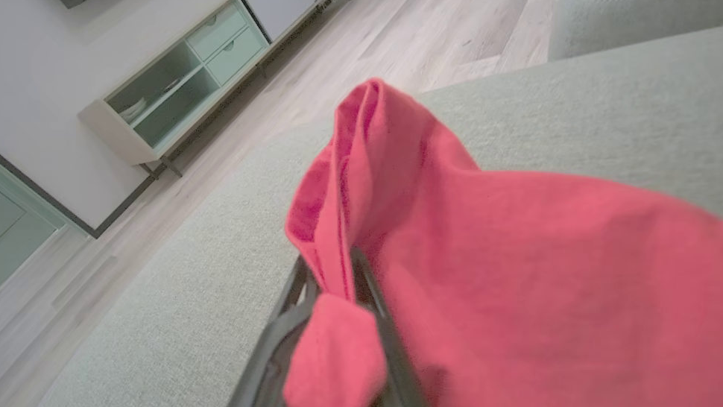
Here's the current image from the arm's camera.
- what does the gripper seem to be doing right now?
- It seems to be gripping and handling a piece of fabric.
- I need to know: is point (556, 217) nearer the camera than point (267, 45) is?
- yes
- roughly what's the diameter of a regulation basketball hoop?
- About 46 cm (18 inches)
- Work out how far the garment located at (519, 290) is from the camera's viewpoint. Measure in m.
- approximately 0.11 meters
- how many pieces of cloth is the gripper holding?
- It's holding one piece of cloth.
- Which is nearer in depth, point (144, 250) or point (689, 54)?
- point (689, 54)
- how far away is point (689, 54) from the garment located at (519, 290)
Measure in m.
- approximately 0.21 meters
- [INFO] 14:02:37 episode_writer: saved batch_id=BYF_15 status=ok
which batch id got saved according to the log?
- The saved batch id is BYF_15.
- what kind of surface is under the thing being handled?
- It's a light grey, fabric-covered surface that looks like part of a sofa.
